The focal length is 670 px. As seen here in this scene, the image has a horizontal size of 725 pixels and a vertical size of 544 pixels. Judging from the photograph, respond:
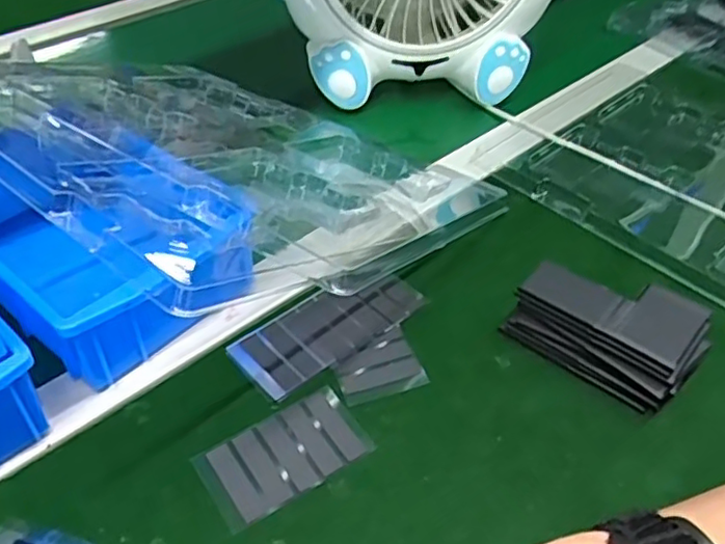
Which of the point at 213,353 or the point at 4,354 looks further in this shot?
the point at 213,353

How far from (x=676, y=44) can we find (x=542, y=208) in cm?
42.0

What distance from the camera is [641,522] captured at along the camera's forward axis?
0.835 feet

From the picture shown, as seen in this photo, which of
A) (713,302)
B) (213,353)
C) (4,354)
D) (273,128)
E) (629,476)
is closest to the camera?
(4,354)

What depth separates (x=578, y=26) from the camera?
1.048 meters

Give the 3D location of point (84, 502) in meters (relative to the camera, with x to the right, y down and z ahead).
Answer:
(-0.140, 0.116, 0.337)

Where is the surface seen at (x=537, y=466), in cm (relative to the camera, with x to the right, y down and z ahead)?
(9.3, 10.4, 35.8)

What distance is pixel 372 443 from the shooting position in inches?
14.30

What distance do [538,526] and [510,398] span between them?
0.079 meters

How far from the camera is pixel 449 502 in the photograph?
341mm

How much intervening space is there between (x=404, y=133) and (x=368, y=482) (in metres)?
0.426

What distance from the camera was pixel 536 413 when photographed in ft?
1.256

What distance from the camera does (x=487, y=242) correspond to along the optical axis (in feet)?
1.641

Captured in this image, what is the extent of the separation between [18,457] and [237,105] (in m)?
0.349

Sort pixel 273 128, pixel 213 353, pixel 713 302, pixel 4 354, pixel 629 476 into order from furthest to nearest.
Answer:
pixel 273 128, pixel 713 302, pixel 213 353, pixel 629 476, pixel 4 354

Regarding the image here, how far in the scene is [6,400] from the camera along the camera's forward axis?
32.7 centimetres

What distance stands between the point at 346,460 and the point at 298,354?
3.13 inches

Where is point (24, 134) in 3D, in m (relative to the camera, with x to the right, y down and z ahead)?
(-0.216, -0.088, 0.429)

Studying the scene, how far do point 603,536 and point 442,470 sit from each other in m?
0.111

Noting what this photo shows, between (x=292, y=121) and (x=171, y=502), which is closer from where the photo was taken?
(x=171, y=502)

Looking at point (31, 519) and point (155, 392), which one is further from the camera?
point (155, 392)

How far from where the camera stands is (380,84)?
676 mm

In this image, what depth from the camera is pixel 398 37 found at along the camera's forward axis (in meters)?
0.600
